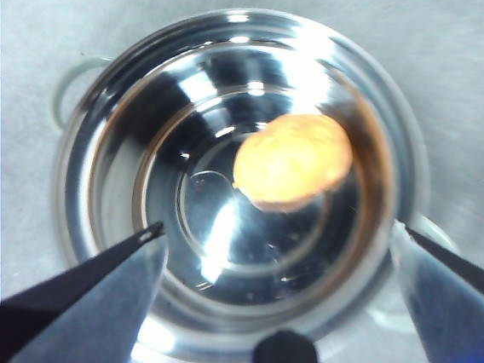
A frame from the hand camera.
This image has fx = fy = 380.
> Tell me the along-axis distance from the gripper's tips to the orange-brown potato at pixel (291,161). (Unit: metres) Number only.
0.134
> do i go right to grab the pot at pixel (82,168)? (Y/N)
N
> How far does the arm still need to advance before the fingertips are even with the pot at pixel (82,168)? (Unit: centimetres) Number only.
12.1
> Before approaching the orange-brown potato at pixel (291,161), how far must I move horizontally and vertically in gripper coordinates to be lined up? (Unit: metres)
right by 0.009; down by 0.027
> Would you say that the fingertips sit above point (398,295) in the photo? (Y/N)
Y
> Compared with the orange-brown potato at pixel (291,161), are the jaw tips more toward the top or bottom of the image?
bottom
